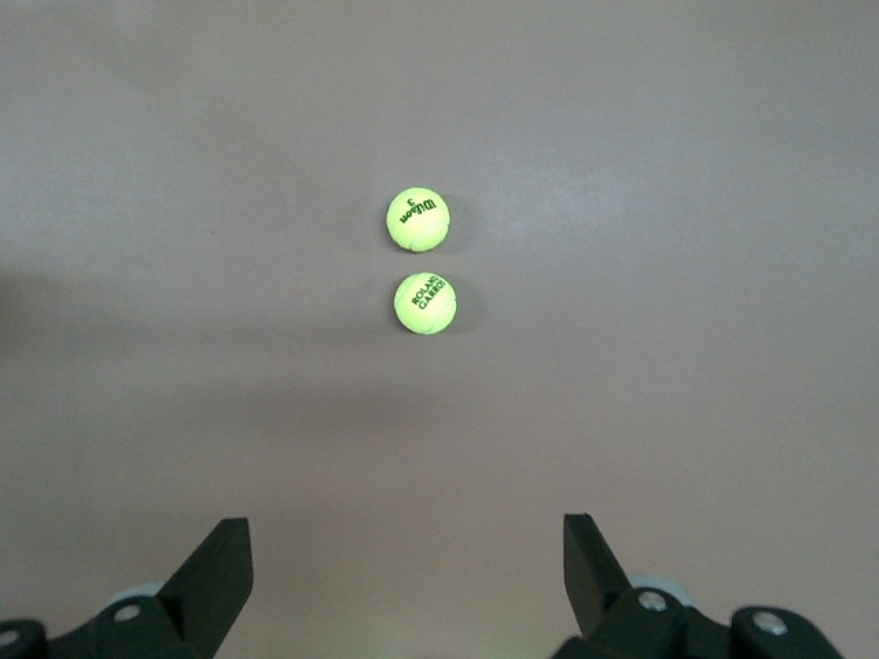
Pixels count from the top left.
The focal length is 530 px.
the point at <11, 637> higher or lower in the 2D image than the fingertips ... lower
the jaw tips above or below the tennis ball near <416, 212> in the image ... below
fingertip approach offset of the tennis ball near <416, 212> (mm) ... 414
